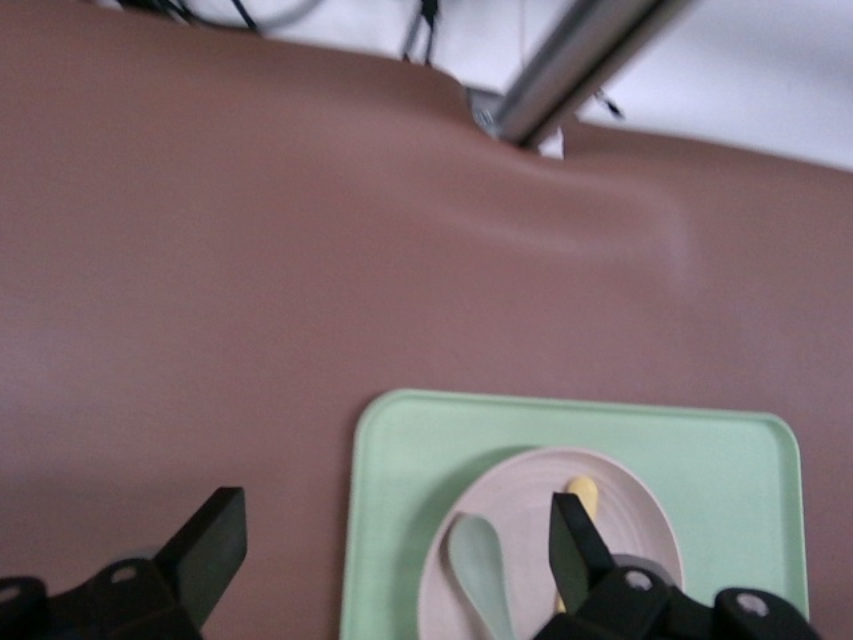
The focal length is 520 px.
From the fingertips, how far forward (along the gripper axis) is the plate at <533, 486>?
0.193 m
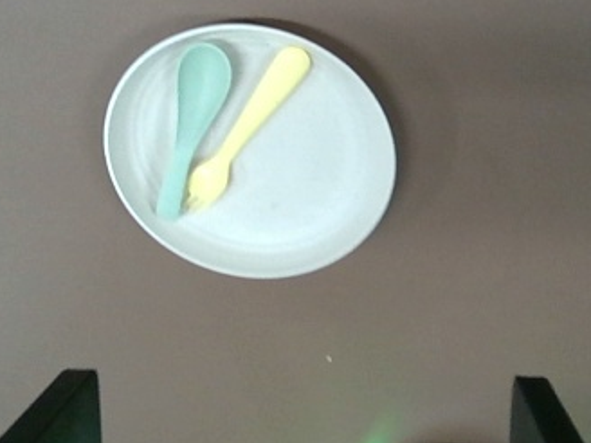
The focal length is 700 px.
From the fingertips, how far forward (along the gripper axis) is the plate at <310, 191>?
0.350 m
